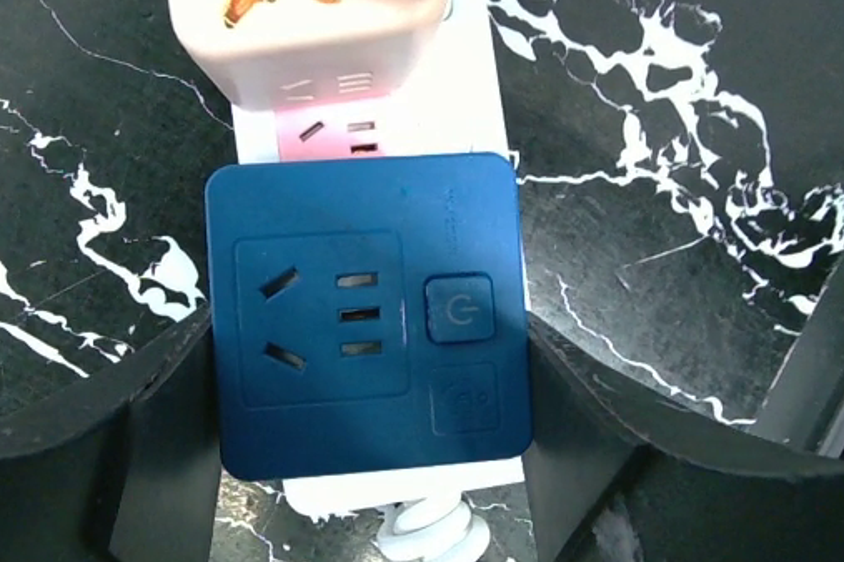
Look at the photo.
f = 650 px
Q1. What gripper opening do I need for the blue plug?
A1. Around 2.3 inches.

Q2. Find the depth of the blue plug.
A2. Around 4.7 inches.

